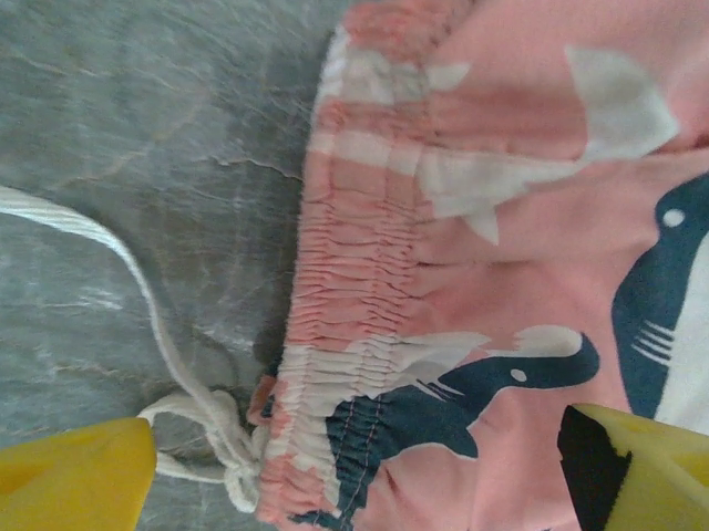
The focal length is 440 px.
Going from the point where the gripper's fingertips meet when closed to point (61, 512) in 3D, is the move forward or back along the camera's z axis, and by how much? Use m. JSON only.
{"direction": "back", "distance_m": 0.027}

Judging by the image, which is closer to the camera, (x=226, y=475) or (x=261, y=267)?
(x=261, y=267)

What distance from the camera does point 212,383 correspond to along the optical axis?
0.479 feet

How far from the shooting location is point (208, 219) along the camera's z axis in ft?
0.415

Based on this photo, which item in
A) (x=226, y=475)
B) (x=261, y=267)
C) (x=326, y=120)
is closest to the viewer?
(x=326, y=120)

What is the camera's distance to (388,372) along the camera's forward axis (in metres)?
0.114

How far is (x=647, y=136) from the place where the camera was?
0.117 m

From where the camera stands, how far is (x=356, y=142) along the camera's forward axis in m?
0.111

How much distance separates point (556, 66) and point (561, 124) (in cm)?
1.5

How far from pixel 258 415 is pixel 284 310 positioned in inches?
1.29

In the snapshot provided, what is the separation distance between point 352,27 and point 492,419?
0.109 m

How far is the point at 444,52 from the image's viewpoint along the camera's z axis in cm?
11.2

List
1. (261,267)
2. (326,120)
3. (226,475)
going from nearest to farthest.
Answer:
(326,120)
(261,267)
(226,475)

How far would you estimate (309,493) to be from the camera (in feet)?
0.380

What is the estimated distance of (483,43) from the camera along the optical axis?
111mm

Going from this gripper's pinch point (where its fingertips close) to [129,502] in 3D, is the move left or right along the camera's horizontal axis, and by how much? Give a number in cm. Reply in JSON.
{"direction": "left", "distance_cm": 4.4}

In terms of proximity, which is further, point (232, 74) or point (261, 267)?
point (261, 267)

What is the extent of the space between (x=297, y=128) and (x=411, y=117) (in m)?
0.032

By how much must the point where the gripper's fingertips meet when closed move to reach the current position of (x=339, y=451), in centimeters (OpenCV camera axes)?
(-0.4, 1.4, 2.0)

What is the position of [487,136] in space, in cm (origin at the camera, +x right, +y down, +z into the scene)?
(3.7, -3.5, 11.6)

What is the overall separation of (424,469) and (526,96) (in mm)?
102

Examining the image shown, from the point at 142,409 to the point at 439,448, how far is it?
0.323 feet

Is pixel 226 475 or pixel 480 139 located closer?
pixel 480 139

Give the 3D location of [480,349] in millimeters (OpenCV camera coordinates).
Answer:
(35, 22, 116)

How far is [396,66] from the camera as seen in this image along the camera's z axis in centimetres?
11.2

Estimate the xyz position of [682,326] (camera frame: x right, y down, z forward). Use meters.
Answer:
(0.092, 0.017, 0.119)

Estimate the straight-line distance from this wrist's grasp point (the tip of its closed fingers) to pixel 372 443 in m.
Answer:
0.023
